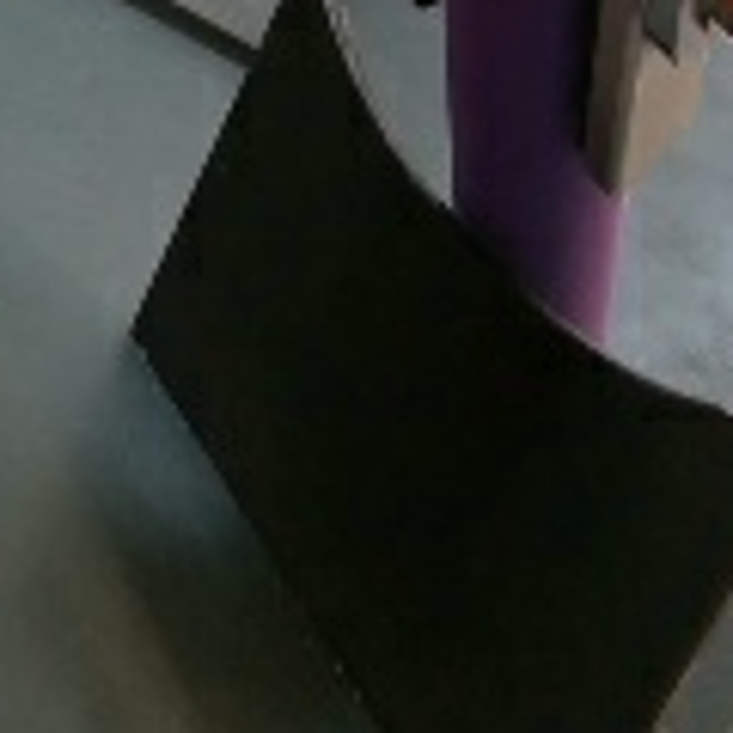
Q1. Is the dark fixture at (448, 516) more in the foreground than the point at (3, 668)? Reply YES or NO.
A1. NO

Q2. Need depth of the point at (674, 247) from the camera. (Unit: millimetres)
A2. 421 millimetres

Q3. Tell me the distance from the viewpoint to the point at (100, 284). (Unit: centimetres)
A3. 21.5 centimetres

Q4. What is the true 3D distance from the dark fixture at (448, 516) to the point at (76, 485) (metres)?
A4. 0.060 metres

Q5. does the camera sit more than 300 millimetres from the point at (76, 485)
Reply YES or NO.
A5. NO

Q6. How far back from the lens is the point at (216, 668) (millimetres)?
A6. 150 millimetres

